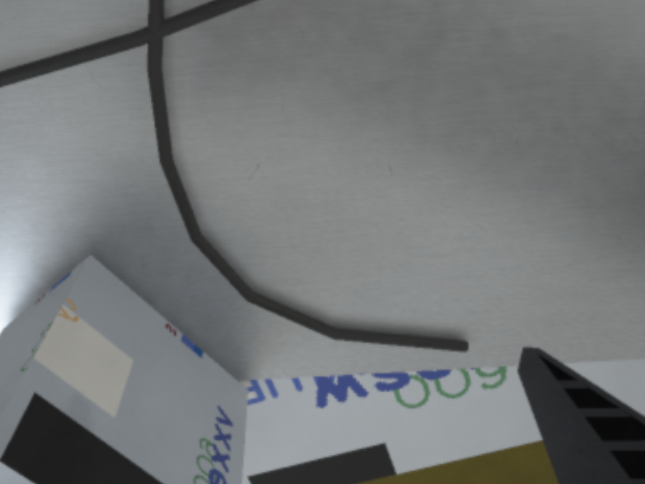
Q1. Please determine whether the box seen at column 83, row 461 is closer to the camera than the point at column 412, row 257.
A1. yes

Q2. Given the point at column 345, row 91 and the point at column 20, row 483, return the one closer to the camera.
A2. Comparing the point at column 345, row 91 and the point at column 20, row 483, the smaller distance from the camera belongs to the point at column 20, row 483.

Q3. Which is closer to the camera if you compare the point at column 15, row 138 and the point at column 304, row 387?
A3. Comparing how far the point at column 15, row 138 and the point at column 304, row 387 are from the camera, the nearer is the point at column 15, row 138.

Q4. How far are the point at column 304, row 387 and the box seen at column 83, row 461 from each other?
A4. Measured point to point, the point at column 304, row 387 and the box seen at column 83, row 461 are 11.7 centimetres apart.

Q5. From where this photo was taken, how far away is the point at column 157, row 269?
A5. From the viewpoint of this photo, the point at column 157, row 269 is 23.1 centimetres away.

